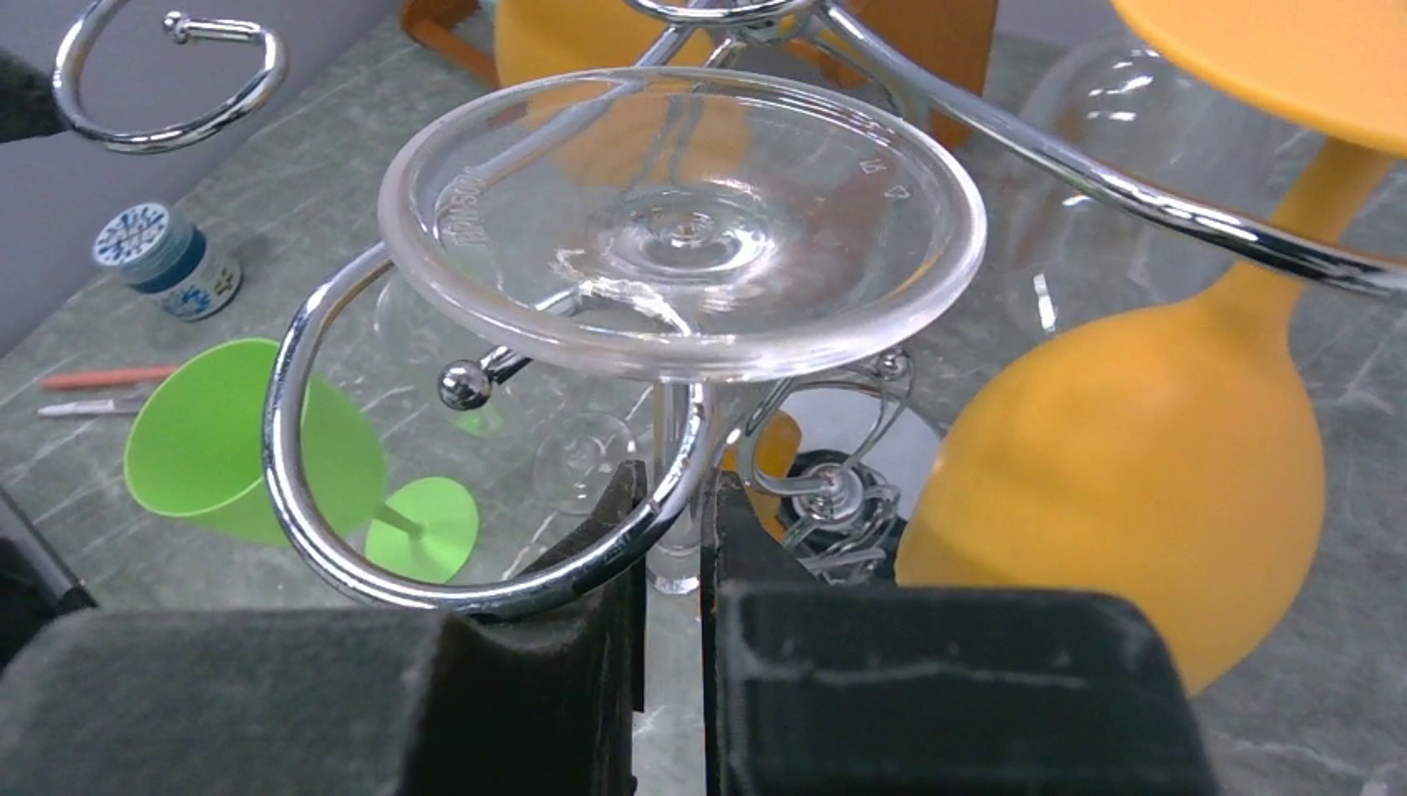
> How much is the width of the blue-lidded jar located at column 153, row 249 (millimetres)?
Probably around 62mm.
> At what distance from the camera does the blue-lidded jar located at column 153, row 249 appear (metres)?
About 0.518m from the camera.
